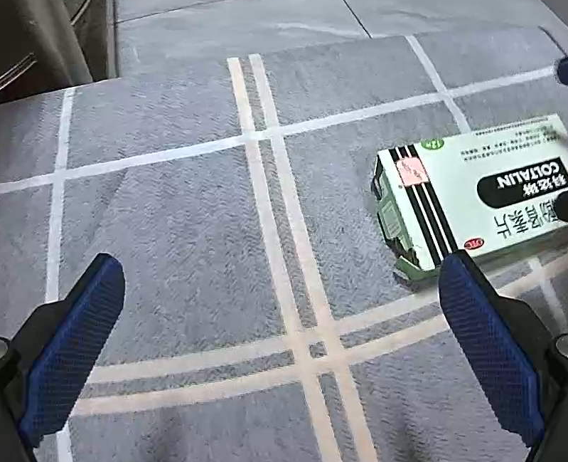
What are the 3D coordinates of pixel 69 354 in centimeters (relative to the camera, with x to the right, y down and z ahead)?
(-4.4, 2.8, 8.2)

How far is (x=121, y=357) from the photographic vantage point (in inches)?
7.43

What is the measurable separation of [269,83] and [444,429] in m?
0.222

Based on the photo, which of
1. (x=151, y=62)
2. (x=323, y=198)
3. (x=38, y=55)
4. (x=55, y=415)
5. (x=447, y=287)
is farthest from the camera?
(x=151, y=62)

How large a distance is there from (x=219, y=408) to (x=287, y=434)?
3.1cm

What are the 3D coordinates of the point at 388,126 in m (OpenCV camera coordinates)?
(0.063, -0.061, 0.251)

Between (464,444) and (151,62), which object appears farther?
(151,62)

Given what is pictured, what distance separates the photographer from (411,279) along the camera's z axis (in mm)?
204

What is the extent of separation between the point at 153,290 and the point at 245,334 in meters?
0.049

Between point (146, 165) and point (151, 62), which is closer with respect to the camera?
point (146, 165)

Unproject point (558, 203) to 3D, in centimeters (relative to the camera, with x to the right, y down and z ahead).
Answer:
(11.2, -0.6, 15.4)

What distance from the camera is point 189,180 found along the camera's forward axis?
234mm

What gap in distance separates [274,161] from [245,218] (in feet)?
0.126

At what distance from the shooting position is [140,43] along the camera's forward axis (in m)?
0.623

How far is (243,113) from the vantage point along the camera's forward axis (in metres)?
0.255

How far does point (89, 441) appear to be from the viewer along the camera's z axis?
0.552ft

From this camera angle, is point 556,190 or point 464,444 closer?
point 464,444

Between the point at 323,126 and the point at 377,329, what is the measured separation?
12.2cm

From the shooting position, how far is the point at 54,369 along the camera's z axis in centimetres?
7.5

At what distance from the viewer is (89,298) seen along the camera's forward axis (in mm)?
94

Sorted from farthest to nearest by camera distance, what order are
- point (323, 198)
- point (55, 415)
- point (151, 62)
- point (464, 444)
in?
1. point (151, 62)
2. point (323, 198)
3. point (464, 444)
4. point (55, 415)

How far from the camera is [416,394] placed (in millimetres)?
183

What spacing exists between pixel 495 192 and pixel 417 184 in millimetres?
43
